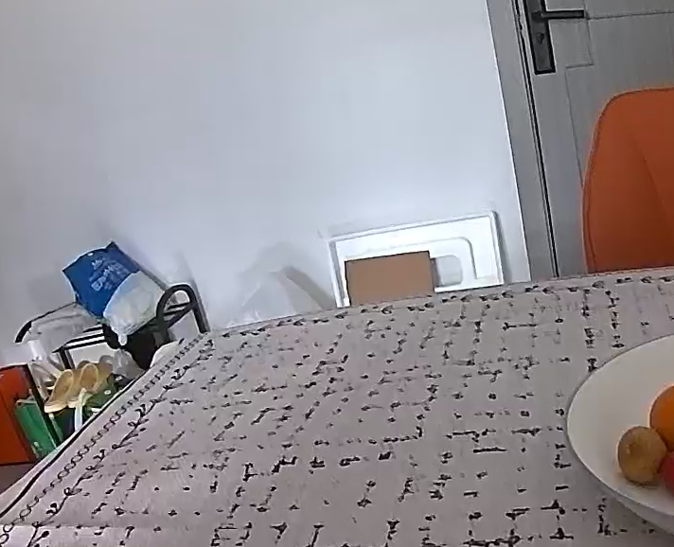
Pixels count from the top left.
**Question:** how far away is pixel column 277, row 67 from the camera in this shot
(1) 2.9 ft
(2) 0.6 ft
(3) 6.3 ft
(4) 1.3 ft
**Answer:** (3)

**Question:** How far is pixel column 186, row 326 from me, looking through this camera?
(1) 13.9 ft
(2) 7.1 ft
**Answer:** (2)

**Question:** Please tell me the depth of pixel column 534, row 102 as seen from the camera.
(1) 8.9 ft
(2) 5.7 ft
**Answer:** (2)

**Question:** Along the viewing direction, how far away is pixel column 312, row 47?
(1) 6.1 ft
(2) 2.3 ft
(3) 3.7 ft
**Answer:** (1)

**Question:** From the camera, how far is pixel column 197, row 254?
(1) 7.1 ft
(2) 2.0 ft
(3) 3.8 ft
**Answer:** (1)

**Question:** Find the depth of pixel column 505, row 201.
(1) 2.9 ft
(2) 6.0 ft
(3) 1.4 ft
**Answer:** (2)

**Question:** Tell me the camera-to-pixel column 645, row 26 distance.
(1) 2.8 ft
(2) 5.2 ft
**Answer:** (2)

